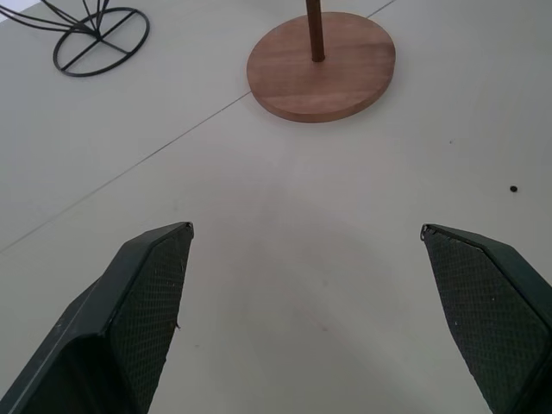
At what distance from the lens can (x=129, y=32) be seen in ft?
1.476

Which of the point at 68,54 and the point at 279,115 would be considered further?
the point at 68,54

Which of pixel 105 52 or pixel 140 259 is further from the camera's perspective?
pixel 105 52

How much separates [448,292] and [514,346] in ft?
0.081

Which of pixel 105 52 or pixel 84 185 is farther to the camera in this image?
pixel 105 52

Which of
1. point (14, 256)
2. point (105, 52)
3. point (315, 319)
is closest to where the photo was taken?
point (315, 319)

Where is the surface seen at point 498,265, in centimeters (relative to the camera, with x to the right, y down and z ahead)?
(4.7, 1.2, 7.0)

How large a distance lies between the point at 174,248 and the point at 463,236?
0.236 ft

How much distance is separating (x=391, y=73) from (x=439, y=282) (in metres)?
0.267

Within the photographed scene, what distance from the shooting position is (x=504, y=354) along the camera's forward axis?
67 mm

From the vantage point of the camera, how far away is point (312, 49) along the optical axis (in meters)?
0.322

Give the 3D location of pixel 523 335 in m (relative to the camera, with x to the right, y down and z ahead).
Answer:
(0.046, 0.023, 0.062)

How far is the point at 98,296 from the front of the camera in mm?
62

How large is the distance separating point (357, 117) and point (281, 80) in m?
0.084

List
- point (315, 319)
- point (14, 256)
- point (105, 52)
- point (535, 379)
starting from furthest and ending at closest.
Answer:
point (105, 52) → point (14, 256) → point (315, 319) → point (535, 379)

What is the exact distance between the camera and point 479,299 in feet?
0.248

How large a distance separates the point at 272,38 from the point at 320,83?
0.291ft

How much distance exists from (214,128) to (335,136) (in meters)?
0.117

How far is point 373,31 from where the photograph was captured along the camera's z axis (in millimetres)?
339

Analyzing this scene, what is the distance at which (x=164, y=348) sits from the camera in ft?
0.249

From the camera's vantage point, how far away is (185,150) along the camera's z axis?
323 millimetres

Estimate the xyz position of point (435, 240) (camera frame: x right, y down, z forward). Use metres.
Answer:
(0.044, 0.009, 0.094)

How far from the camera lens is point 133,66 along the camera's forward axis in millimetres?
413
